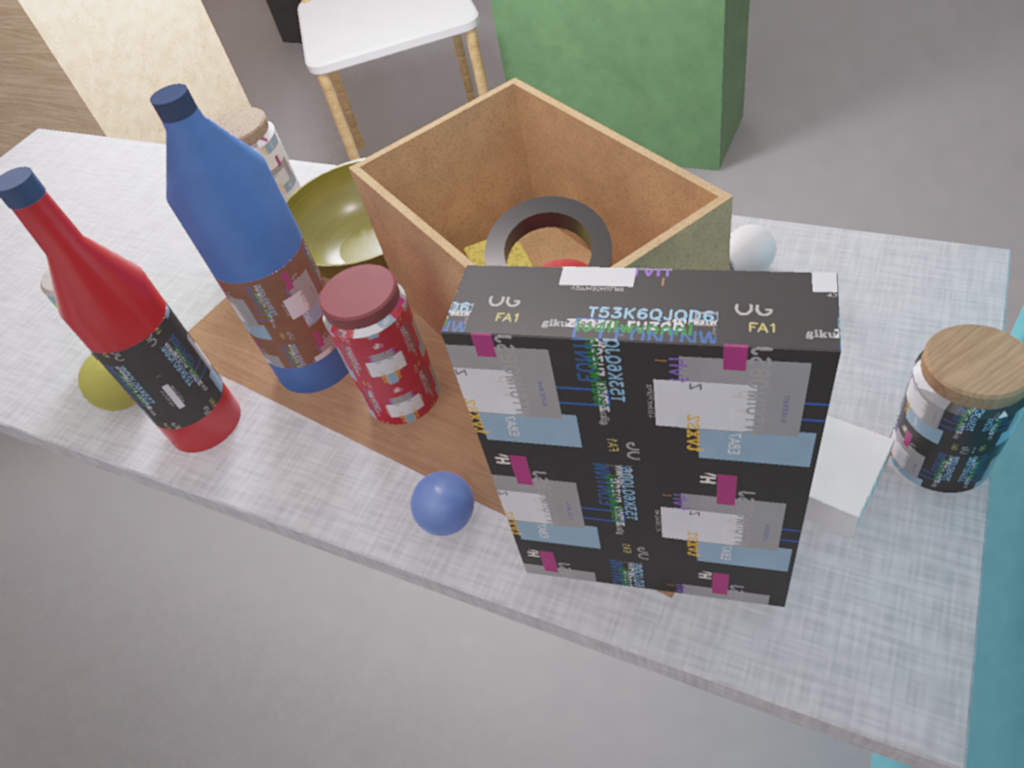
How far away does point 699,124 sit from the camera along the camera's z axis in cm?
197.0

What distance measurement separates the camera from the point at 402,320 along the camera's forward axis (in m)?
0.659

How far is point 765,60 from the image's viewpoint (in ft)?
7.746

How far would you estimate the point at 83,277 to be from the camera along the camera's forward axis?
0.613 meters

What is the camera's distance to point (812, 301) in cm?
37.5

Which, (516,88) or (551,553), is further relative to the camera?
(516,88)

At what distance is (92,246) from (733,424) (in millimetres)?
518

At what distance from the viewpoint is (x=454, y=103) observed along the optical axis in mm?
2525

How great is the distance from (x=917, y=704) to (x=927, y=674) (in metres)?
0.023

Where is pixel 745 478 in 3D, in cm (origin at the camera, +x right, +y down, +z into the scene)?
(13.6, 5.5, 44.8)

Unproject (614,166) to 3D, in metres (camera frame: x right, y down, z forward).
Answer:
(0.096, -0.203, 0.715)

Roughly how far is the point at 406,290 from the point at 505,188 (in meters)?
0.163

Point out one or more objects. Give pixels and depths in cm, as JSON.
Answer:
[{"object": "bottle", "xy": [125, 323], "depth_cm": 64.0}, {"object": "jar", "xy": [959, 408], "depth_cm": 52.8}]

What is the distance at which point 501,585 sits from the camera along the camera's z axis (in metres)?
0.617

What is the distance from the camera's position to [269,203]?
64.6 centimetres

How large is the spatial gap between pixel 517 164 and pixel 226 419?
1.348 feet

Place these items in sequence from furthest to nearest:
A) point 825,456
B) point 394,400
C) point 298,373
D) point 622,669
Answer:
point 622,669
point 298,373
point 394,400
point 825,456
